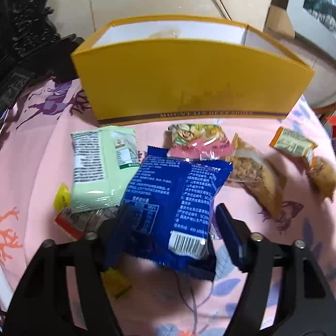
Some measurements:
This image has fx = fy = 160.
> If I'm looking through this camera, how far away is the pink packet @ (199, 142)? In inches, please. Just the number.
6.0
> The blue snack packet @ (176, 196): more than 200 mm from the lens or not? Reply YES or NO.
NO
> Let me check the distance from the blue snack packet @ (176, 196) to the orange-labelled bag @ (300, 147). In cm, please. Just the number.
20.2
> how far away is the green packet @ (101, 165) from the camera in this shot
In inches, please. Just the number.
5.9
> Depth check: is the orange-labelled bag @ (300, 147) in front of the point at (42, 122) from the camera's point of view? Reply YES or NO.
YES
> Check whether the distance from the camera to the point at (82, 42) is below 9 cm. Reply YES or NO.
NO
